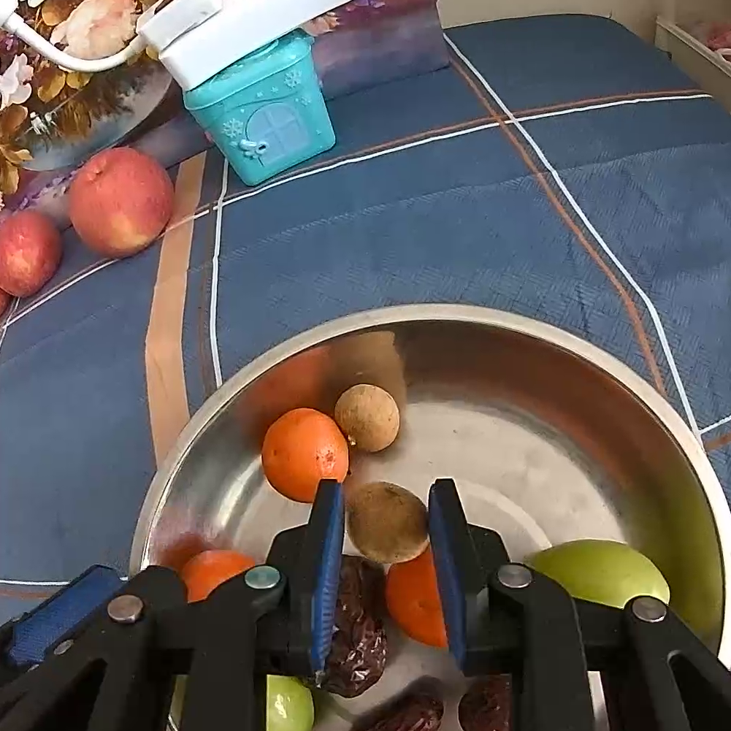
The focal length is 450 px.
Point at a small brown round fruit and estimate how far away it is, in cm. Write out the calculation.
Pixel: (365, 411)
Opposite edges: (350, 387), (387, 445)
Size in the image = sqrt((387 - 350)**2 + (445 - 387)**2) = 69 px
Actual size ~ 2.7 cm
Depth = focal length * actual size / size in the image = 450 * 2.7 / 69 = 17.6 cm
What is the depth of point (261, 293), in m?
0.221
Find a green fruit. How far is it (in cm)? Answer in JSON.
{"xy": [608, 572], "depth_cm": 11.9}
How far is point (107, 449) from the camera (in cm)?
21.3
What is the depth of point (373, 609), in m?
0.142
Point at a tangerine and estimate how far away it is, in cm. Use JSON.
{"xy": [304, 448], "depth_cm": 16.2}
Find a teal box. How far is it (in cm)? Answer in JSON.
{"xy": [263, 111], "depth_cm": 22.4}
